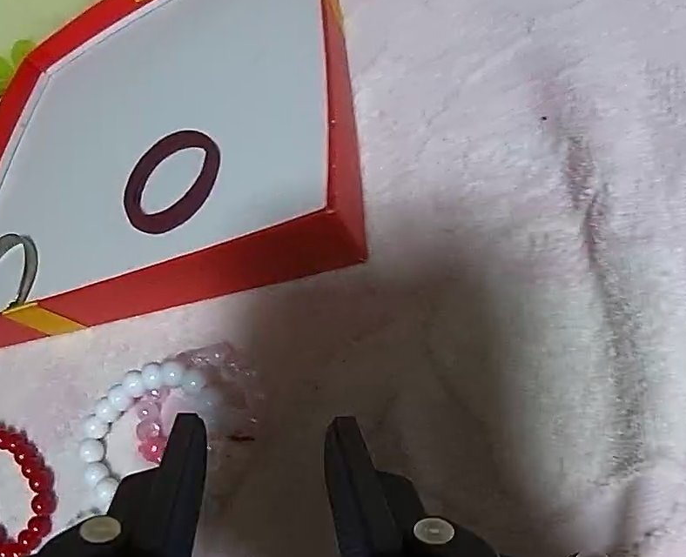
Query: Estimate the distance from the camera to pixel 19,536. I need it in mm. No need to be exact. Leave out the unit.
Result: 170
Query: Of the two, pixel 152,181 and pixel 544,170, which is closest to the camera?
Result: pixel 544,170
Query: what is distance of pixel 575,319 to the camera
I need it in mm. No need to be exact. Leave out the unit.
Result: 142
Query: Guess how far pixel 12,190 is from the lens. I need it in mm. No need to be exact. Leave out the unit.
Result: 302
